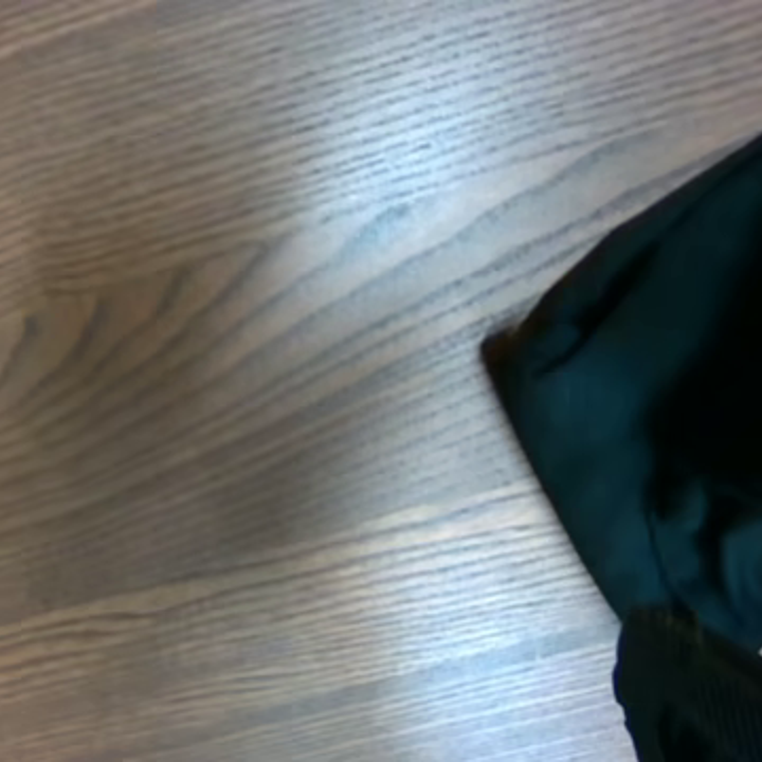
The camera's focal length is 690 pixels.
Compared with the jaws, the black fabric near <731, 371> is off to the right.
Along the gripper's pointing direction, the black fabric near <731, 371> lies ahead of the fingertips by 0.170m.
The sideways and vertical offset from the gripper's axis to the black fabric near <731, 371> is 0.170m right and 0.041m down.
